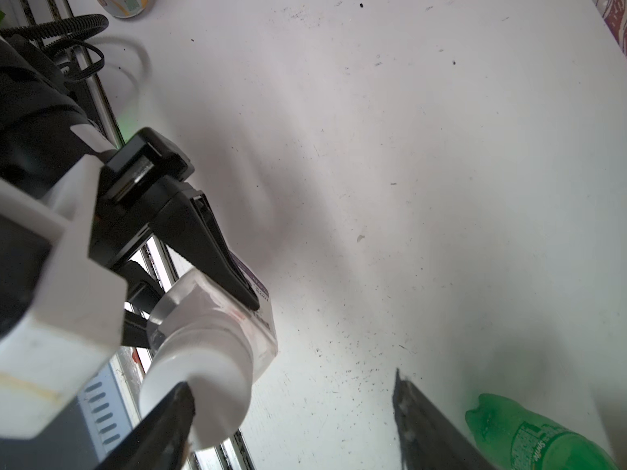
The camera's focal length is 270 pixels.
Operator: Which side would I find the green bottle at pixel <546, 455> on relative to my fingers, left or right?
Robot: Right.
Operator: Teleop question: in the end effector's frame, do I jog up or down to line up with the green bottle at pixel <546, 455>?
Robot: Down.
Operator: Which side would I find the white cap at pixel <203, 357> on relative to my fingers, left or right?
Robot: Left.
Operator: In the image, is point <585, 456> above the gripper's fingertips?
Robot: No.
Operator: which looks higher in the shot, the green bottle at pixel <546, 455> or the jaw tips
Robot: The jaw tips.
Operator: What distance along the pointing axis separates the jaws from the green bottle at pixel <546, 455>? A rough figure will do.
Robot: 7 cm.
